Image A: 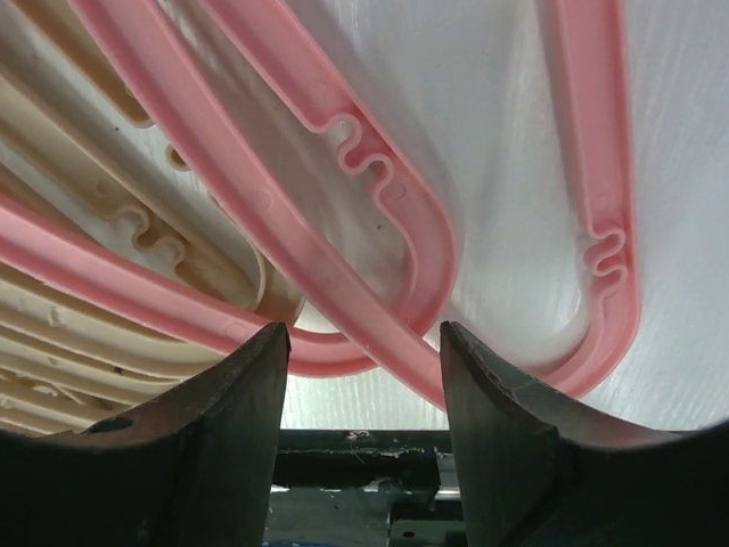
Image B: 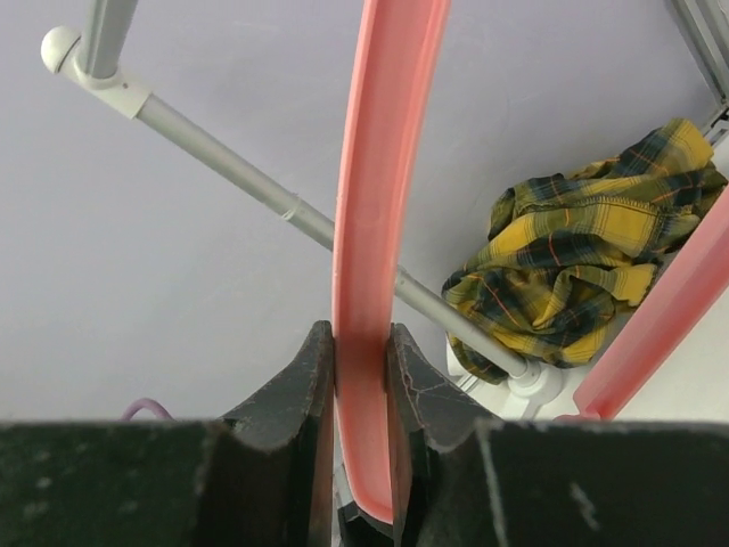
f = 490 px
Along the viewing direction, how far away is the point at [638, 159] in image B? The point at [638, 159] in image B appears at a camera distance of 48.5 centimetres.
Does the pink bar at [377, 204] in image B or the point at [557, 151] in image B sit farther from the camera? When the pink bar at [377, 204] in image B and the point at [557, 151] in image B are compared by camera distance, the farther is the point at [557, 151] in image B.
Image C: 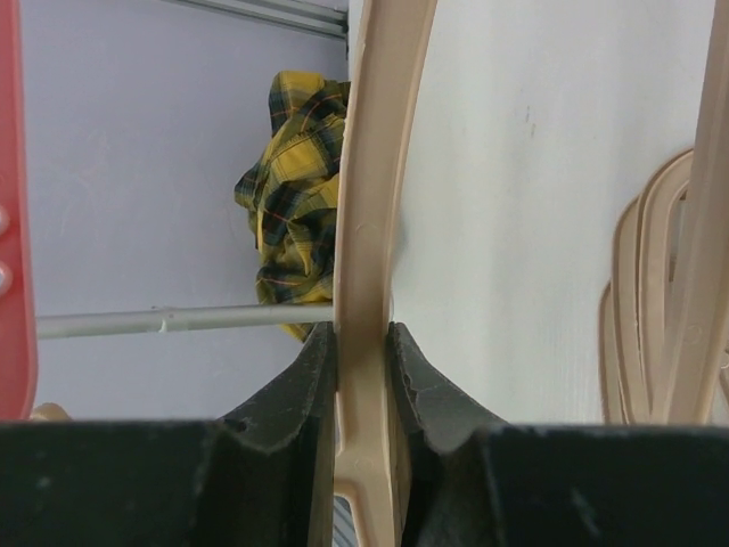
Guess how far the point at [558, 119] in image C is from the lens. The distance from the camera to the point at [558, 119] in image C is 37.9 centimetres.
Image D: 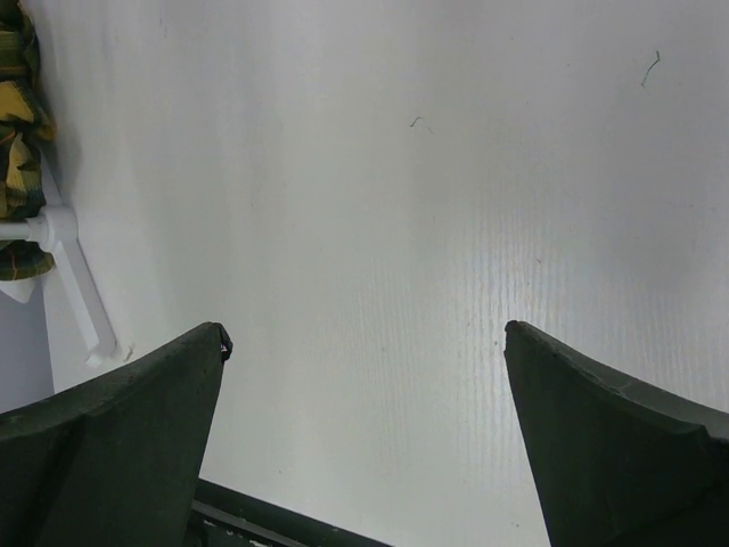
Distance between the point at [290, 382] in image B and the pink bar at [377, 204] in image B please The point at [290, 382] in image B and the pink bar at [377, 204] in image B are 4.3 centimetres apart.
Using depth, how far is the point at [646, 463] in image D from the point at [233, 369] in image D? The segment joining the point at [646, 463] in image D and the point at [233, 369] in image D has a length of 42.0 centimetres.
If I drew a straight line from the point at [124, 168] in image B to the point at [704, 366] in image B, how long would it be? The direct distance between the point at [124, 168] in image B and the point at [704, 366] in image B works out to 58.7 centimetres.
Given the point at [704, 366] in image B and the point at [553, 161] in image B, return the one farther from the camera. Of the point at [704, 366] in image B and the point at [553, 161] in image B, the more distant from the viewpoint is the point at [553, 161] in image B.
